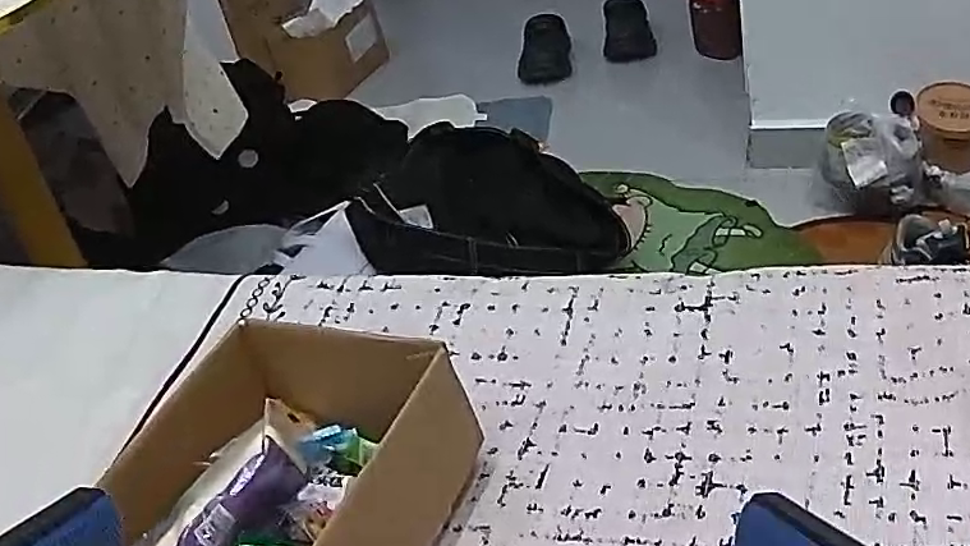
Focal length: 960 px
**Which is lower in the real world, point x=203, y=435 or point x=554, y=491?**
Point x=554, y=491

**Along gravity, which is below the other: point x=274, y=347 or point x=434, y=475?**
Point x=434, y=475

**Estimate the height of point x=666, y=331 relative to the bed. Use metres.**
~0.000 meters

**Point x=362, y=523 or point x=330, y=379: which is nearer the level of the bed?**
Point x=330, y=379

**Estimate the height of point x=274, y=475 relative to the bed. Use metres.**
~0.071 meters

